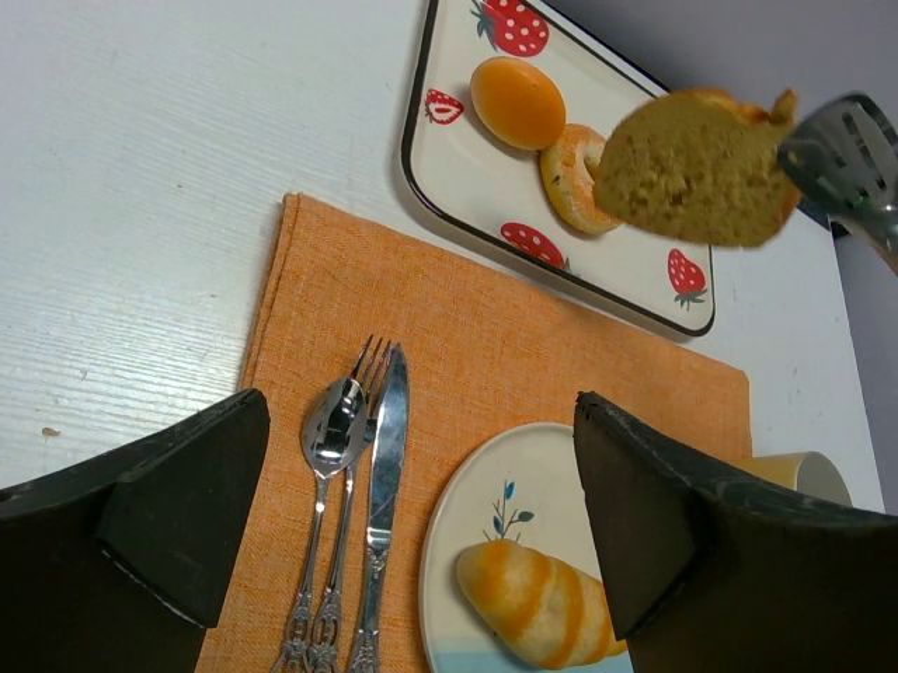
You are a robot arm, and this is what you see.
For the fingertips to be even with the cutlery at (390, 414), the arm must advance 10 centimetres.
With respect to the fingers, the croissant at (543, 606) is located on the right.
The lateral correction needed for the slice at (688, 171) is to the right.
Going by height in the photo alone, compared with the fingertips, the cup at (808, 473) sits lower.
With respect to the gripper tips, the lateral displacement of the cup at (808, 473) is 28 centimetres to the right.
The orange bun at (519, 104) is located 34 centimetres from the end effector's fingertips.
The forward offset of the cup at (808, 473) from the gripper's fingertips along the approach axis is 10 centimetres.
